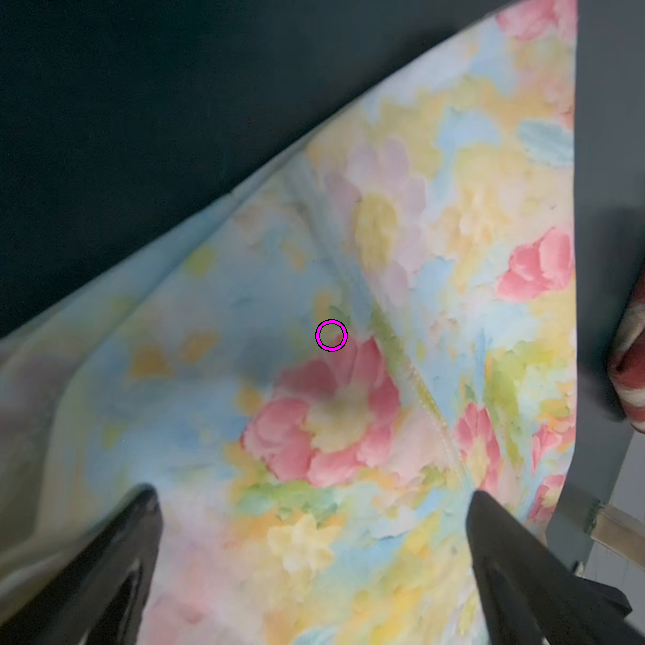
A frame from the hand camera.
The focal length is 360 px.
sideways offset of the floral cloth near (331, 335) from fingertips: 0.7 centimeters to the right.
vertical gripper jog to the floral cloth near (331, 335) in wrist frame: 3.3 centimeters up.
